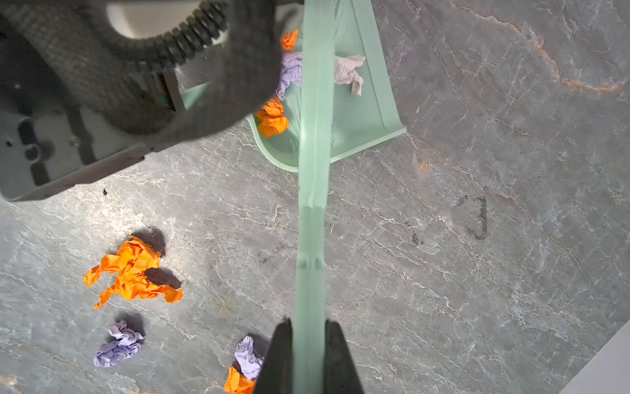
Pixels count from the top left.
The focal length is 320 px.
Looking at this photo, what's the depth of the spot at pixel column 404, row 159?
Estimated at 29.1 cm.
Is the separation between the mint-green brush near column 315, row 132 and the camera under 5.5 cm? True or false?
false
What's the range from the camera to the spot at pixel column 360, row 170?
Somewhere near 28.6 cm.
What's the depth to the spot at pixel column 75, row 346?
I'd say 27.7 cm.
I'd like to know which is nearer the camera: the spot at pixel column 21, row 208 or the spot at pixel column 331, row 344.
The spot at pixel column 331, row 344 is in front.
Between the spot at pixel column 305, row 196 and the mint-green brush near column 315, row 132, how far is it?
The distance is about 1.9 cm.
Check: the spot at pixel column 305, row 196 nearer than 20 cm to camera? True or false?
true
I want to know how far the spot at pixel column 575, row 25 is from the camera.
Maybe 29.2 cm.
